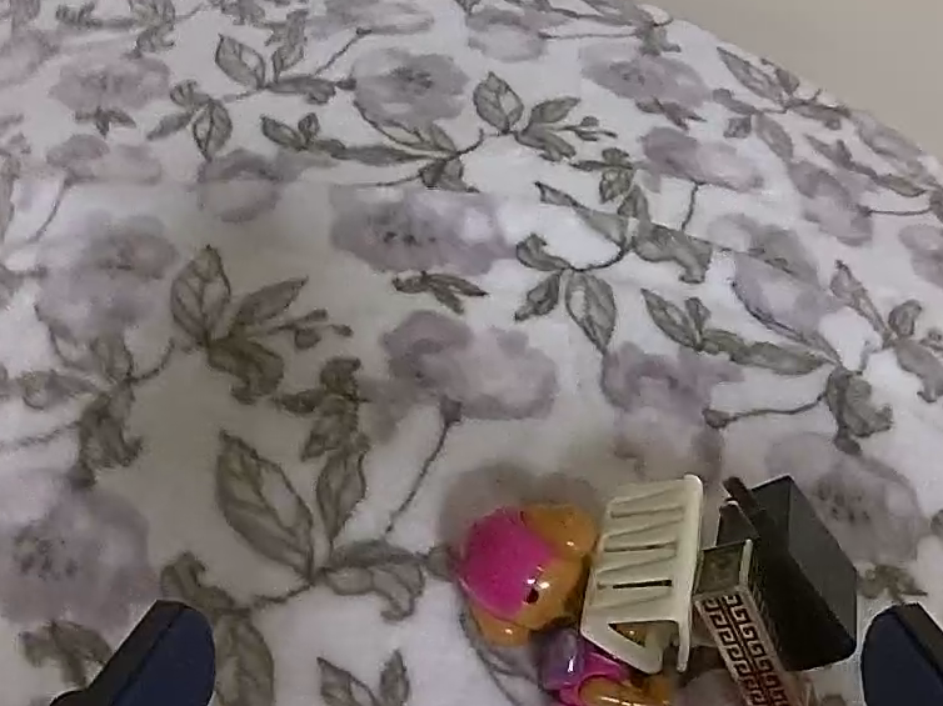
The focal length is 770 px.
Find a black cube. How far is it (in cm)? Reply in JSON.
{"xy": [794, 569], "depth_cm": 20.9}
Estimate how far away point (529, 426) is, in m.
0.278
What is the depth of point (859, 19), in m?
0.424
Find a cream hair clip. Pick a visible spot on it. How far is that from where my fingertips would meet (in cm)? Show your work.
Where the fingertips would meet: at (532, 591), depth ~ 13.1 cm
Cream hair clip: at (644, 575), depth ~ 20.5 cm
Ahead = object depth - fingertip depth = 20.5 - 13.1 = 7.4 cm
Right of the fingertips ~ 3.1 cm
Down from the fingertips ~ 1.6 cm
Straight-line distance = sqrt(ahead**2 + right**2 + down**2) = sqrt(7.4**2 + 3.1**2 + 1.6**2) = 8.2 cm
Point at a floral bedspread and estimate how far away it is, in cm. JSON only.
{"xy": [38, 306], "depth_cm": 26.5}
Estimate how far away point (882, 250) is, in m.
0.373
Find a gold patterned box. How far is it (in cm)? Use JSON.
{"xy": [757, 669], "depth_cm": 20.3}
